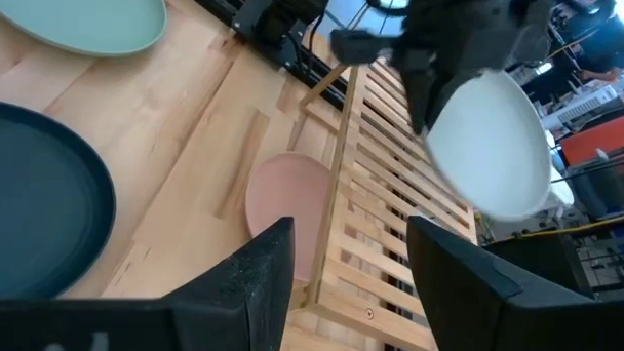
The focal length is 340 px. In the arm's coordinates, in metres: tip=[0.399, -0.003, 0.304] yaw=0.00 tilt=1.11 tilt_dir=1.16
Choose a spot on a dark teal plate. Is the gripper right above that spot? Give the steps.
Dark teal plate: pixel (54, 185)
Spot straight below the gripper: (125, 338)
Gap right in the picture ≈ -0.104 m
Gap up in the picture ≈ 0.123 m
Picture right, in the arm's axes = (cos(yaw), sin(yaw)) = (cos(0.00), sin(0.00)) = (1.000, 0.000)
Picture up, in the arm's axes = (-sin(yaw), cos(yaw)) = (0.000, 1.000)
Move = gap right * picture right + gap up * picture up = -0.104 * (1.000, 0.000) + 0.123 * (0.000, 1.000) = (-0.104, 0.123) m
Goal = tip + move = (0.399, -0.003) + (-0.104, 0.123) = (0.295, 0.120) m
Length of the move = sqrt((-0.104)^2 + 0.123^2) = 0.161 m
Lined up (within 0.02 m)? 0.161 >= 0.02, so no
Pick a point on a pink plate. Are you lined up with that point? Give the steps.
Pink plate: pixel (289, 179)
Spot straight below the gripper: (125, 338)
Gap right in the picture ≈ 0.161 m
Gap up in the picture ≈ 0.240 m
Picture right, in the arm's axes = (cos(yaw), sin(yaw)) = (cos(0.00), sin(0.00)) = (1.000, 0.000)
Picture up, in the arm's axes = (-sin(yaw), cos(yaw)) = (0.000, 1.000)
Move = gap right * picture right + gap up * picture up = 0.161 * (1.000, 0.000) + 0.240 * (0.000, 1.000) = (0.161, 0.240) m
Goal = tip + move = (0.399, -0.003) + (0.161, 0.240) = (0.560, 0.237) m
Length of the move = sqrt(0.161^2 + 0.240^2) = 0.289 m
Lined up (within 0.02 m)? 0.289 >= 0.02, so no
